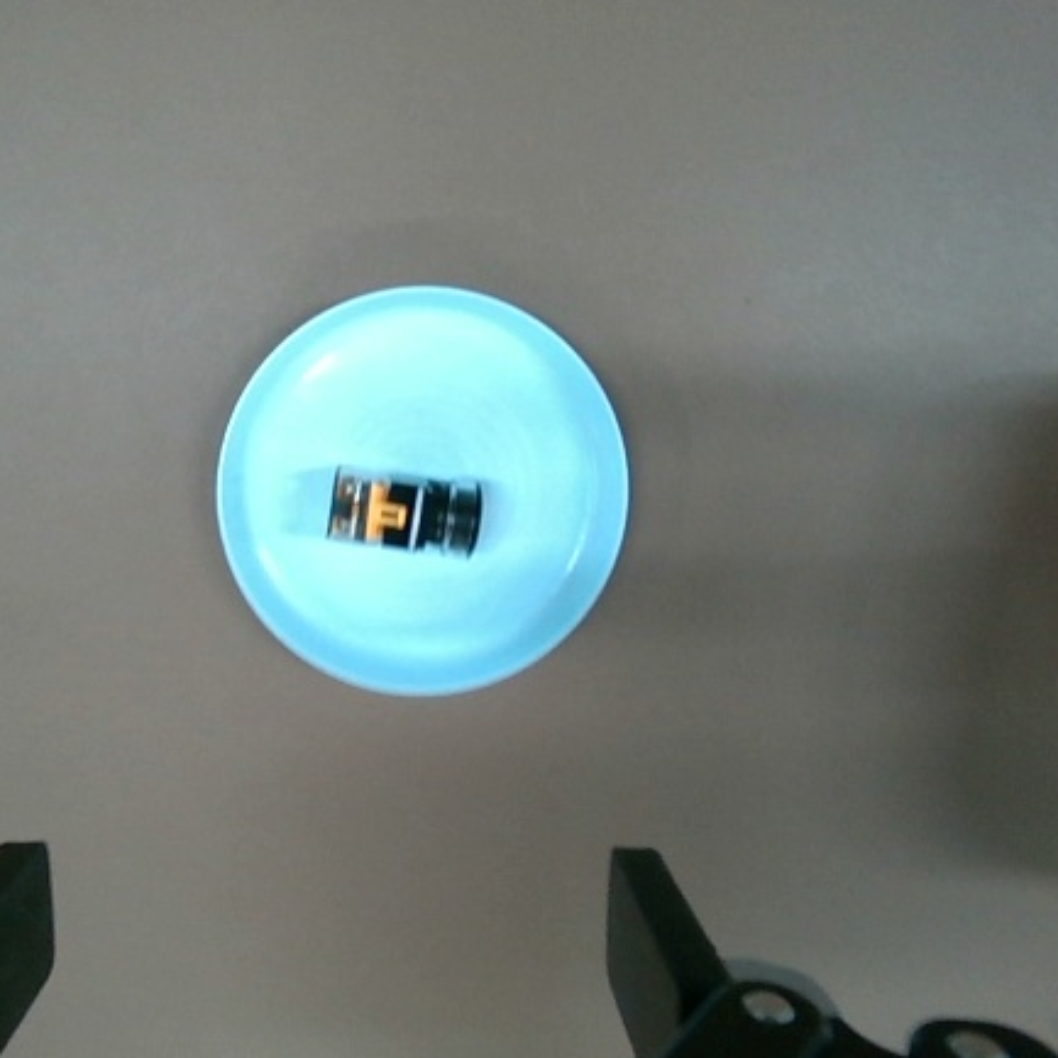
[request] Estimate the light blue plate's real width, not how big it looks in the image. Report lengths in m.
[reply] About 0.184 m.
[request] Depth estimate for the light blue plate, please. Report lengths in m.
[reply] About 0.431 m.
